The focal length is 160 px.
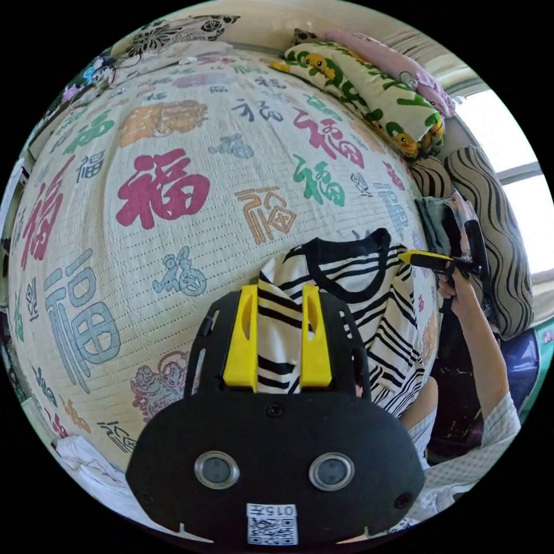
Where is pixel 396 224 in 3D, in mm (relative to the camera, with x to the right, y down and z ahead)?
(297, -147, 334)

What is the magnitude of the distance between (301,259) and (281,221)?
0.061 meters

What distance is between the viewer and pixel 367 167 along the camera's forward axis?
32.5 cm

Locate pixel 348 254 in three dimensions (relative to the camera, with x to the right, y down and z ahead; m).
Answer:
(0.103, -0.043, 0.229)

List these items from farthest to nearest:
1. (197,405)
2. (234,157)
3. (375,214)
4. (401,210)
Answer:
(401,210) > (375,214) > (234,157) > (197,405)

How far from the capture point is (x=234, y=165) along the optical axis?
19.0 cm

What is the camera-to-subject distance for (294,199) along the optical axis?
21.6 cm

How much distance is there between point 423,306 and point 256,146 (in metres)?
0.558

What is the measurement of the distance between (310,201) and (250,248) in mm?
122

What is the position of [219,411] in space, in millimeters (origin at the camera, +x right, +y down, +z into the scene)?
(-21, 45, 44)

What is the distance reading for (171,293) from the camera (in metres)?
0.148

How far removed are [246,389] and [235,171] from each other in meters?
0.244

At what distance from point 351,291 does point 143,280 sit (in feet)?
0.870

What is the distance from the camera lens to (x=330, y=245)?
0.215 meters

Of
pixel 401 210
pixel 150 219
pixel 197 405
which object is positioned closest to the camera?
pixel 197 405

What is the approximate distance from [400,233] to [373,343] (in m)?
0.293

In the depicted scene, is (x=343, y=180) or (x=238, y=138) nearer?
(x=238, y=138)

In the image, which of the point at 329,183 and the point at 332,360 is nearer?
the point at 332,360

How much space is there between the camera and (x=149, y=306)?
13.6 cm

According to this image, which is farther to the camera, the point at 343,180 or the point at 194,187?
the point at 343,180

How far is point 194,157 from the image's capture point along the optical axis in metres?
0.169

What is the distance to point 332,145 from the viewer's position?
0.922ft

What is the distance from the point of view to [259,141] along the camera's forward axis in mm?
209
